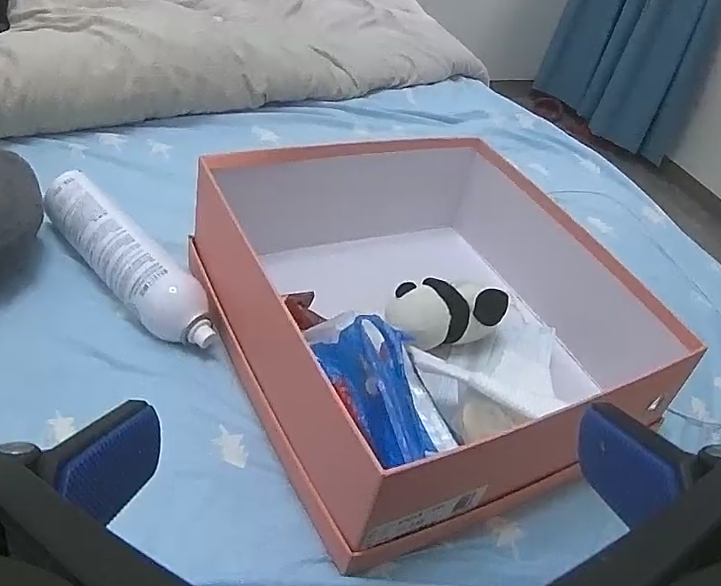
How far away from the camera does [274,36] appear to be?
0.91m

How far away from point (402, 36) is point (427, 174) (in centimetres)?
54.3

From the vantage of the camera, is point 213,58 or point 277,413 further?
point 213,58

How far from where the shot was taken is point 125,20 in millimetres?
766

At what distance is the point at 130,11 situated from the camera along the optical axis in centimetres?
81.7

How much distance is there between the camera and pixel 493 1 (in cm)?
216.6

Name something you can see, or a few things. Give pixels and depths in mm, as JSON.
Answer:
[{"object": "blue tissue pack", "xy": [382, 399], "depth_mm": 455}, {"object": "grey duvet", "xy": [196, 35], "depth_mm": 790}, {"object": "white spray bottle", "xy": [124, 257], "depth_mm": 541}, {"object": "orange box", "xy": [516, 479], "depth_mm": 441}, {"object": "small panda plush", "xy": [449, 310], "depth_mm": 573}]

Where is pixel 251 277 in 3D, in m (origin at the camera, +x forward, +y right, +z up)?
(0.471, -0.078, 0.011)

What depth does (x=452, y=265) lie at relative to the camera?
0.70 meters

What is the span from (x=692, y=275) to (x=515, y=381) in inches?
16.80

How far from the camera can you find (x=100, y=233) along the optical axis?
55.5cm

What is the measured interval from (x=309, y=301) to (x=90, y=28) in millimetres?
490

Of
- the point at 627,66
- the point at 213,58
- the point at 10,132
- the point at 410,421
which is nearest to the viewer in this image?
the point at 410,421

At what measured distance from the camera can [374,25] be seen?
1.13 m

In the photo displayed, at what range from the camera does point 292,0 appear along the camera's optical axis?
109.4cm

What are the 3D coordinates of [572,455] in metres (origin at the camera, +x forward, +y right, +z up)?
(0.469, 0.156, -0.122)

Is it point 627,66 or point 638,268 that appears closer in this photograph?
point 638,268

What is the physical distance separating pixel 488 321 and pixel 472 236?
176 millimetres
